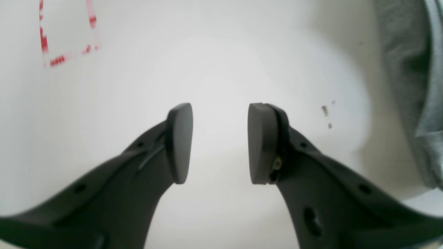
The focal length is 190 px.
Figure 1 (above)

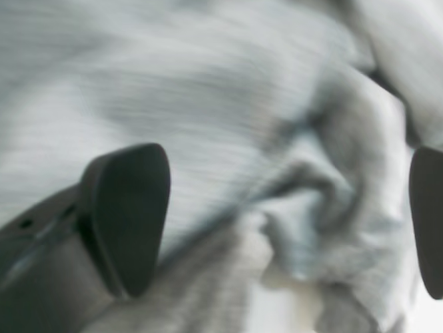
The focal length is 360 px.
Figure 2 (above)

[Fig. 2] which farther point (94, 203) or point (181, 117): Point (181, 117)
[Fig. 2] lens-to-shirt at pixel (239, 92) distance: 0.175 m
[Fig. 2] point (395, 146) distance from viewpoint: 0.167 m
